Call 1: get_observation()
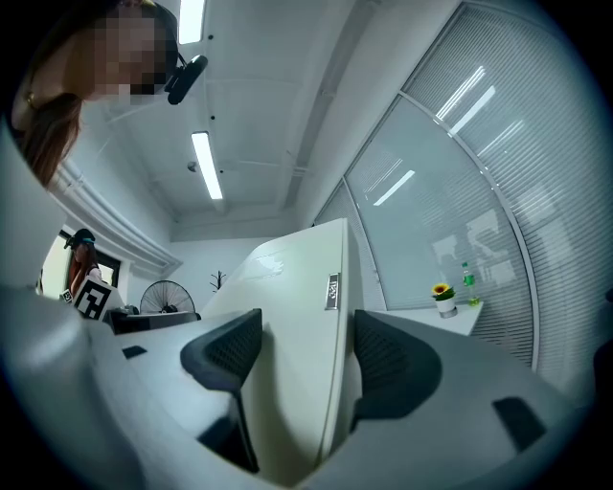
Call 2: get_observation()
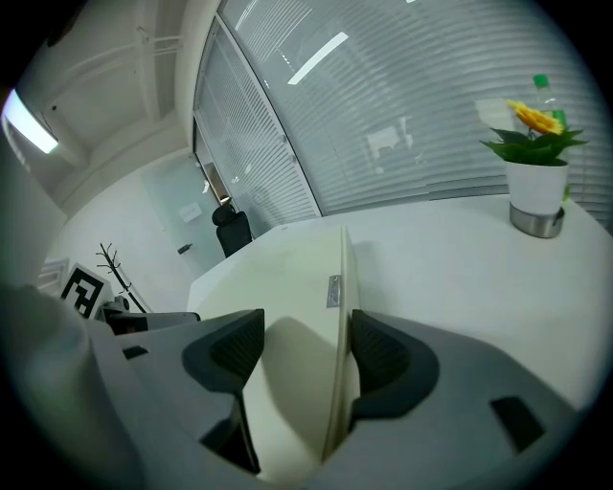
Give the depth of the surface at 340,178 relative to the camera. 0.5 meters
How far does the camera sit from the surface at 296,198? 0.7 meters
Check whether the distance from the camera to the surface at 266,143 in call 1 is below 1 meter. no
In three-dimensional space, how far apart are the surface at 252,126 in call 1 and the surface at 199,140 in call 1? 0.9 meters
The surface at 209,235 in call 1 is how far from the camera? 2.8 meters
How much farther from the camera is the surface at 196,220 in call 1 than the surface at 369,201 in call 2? 2.4 meters
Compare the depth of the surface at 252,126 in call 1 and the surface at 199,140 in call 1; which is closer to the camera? the surface at 199,140 in call 1
